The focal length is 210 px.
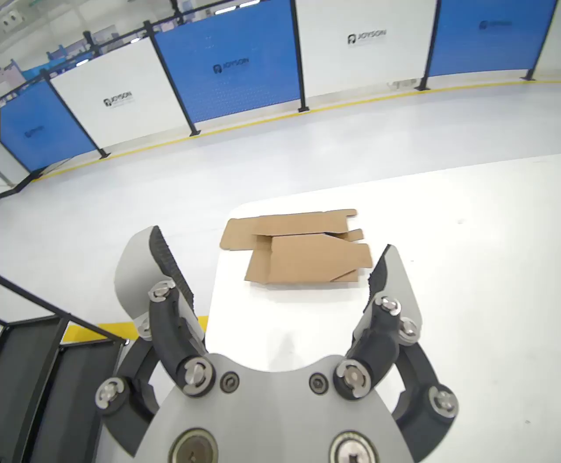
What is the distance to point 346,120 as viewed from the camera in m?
1.979

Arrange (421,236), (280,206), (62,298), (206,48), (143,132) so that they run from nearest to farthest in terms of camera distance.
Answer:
1. (421,236)
2. (280,206)
3. (62,298)
4. (206,48)
5. (143,132)

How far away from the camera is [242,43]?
6.413 feet

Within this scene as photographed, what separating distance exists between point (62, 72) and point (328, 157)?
2.977 metres

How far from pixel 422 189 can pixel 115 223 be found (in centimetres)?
169.8

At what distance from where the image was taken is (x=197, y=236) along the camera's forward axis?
1.226 meters

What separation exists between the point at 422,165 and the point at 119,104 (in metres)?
3.096

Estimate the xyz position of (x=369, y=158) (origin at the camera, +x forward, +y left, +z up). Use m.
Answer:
(1.533, -0.711, 0.583)

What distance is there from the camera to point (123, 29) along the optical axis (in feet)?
6.036

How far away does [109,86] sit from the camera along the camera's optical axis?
7.022 feet

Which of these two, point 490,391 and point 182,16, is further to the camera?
point 182,16

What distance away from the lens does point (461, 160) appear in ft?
4.601

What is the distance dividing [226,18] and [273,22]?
0.438 metres

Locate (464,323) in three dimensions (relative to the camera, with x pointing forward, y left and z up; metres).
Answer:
(0.224, -0.218, -0.098)

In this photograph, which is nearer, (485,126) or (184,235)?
(184,235)

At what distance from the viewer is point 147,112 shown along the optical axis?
2.362 m

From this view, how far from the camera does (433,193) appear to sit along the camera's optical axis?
14.09 inches

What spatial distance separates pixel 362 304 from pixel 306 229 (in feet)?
0.426

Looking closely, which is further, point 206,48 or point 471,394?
point 206,48

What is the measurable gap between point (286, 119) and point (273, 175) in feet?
3.403

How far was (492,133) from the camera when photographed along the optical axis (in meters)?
1.576

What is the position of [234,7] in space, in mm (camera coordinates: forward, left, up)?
(1758, 357, 2091)

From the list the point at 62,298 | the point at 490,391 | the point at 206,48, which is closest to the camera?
the point at 490,391
